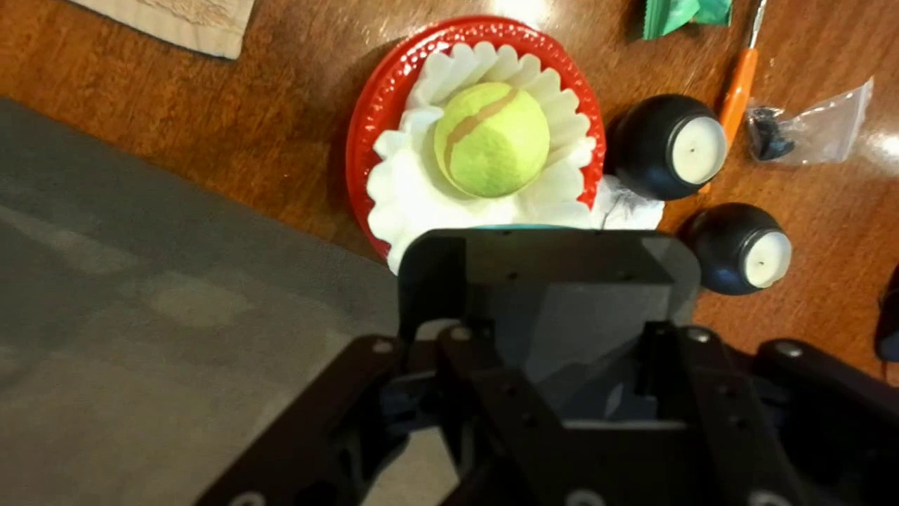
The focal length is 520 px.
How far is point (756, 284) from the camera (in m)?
0.35
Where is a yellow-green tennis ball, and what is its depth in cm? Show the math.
Pixel: (491, 132)
Endpoints: (491, 82), (491, 197)
Apparent span = 197 - 82 = 115 px
Physical span: about 5.5 cm
Depth = focal length * physical span / apparent span = 520 * 5.5 / 115 = 24.9 cm
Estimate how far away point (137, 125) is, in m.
0.26
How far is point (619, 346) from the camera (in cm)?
13.7
